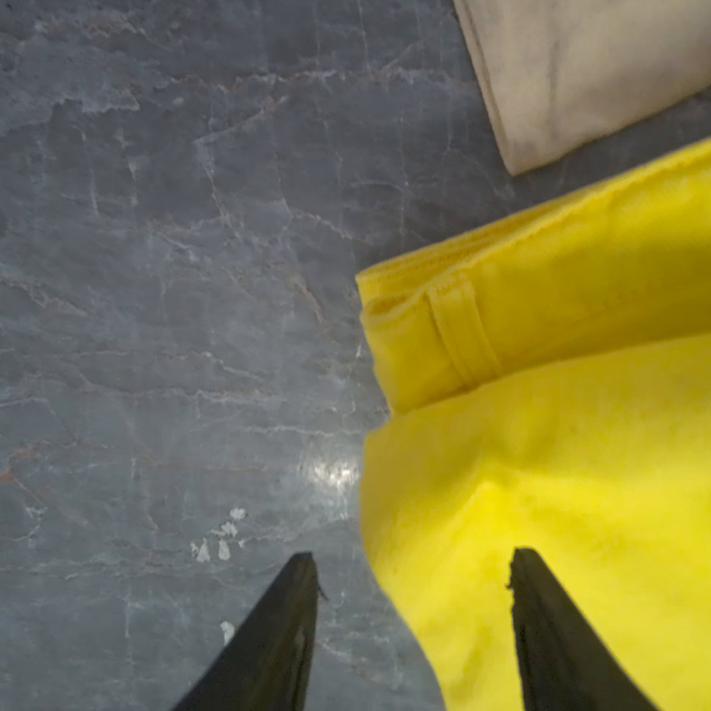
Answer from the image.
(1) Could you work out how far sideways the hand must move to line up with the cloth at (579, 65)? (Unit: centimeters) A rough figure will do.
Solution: Right 6 cm.
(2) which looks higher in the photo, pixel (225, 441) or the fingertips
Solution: Pixel (225, 441).
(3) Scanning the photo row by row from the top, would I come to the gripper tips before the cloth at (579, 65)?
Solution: No.
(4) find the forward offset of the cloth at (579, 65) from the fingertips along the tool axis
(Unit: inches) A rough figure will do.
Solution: About 3 in.
